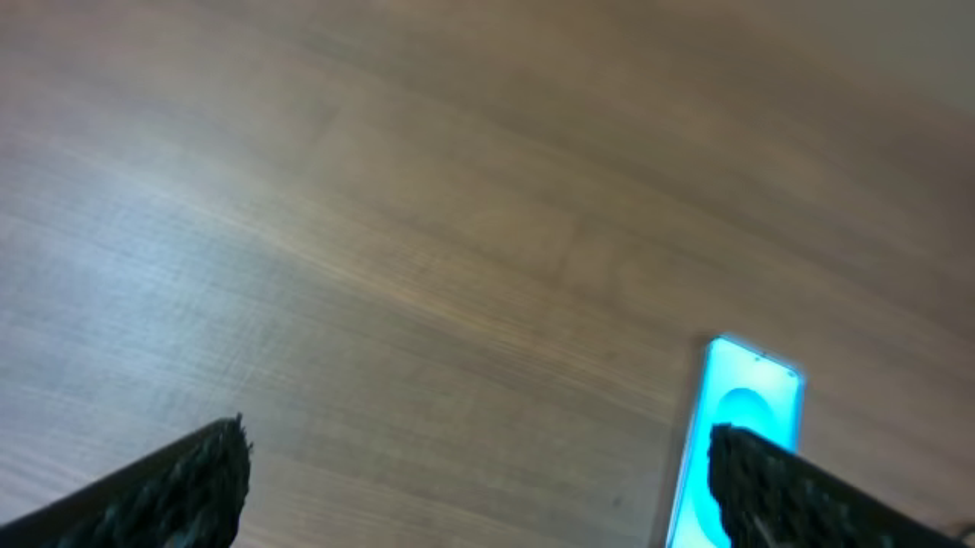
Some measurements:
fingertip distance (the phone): 272 mm.
